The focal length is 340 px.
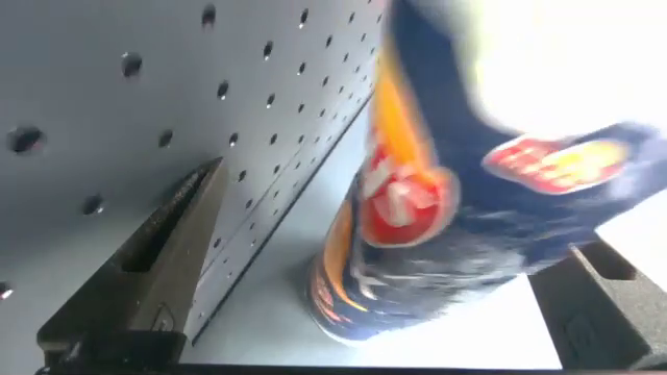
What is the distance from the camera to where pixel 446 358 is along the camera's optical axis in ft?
0.688

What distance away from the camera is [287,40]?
0.114 metres

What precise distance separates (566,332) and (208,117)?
0.112 m

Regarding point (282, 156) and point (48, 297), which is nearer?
point (48, 297)

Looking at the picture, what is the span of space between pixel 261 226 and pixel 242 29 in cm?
12.9

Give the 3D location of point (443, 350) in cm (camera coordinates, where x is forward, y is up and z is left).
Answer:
(21.2, -10.0, -6.9)

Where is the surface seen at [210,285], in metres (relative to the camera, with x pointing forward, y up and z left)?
(0.172, -0.048, 0.062)

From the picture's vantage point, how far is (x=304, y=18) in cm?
11.6

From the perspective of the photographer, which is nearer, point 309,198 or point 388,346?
point 388,346

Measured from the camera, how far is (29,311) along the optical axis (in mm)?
74

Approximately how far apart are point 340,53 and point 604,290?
14.2cm

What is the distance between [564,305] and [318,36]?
0.122 metres

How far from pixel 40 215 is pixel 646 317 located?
12.2 centimetres

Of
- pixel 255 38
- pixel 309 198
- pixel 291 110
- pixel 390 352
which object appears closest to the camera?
pixel 255 38

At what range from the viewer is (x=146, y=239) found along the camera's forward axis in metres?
0.086

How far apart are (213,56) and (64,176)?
4.3 cm

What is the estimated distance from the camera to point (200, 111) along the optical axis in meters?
0.092

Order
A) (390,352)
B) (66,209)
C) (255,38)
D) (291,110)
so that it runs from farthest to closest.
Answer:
(390,352) → (291,110) → (255,38) → (66,209)

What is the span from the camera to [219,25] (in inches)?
3.18

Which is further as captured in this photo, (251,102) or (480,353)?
(480,353)

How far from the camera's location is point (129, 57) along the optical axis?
0.064 m

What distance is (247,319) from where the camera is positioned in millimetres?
198

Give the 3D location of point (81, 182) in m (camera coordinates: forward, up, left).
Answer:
(0.069, 0.002, 0.051)
